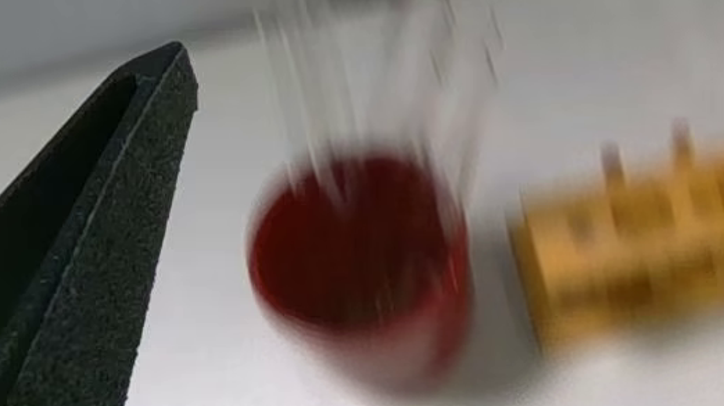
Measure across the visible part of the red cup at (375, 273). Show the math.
True size ≈ 8.0 cm
Endpoints: (252, 283), (467, 266)
Apparent size = √((467 - 252)² + (283 - 266)²) = 216 px
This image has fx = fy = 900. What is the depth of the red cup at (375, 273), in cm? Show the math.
Depth = focal length × true size / apparent size = 900 × 8.0 / 216 = 33.3 cm
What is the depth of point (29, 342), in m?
0.075
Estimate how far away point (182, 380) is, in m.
0.402
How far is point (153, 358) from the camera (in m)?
0.409
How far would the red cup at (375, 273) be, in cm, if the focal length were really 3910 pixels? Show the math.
Depth = focal length × true size / apparent size = 3910 × 8.0 / 216 = 144.8 cm
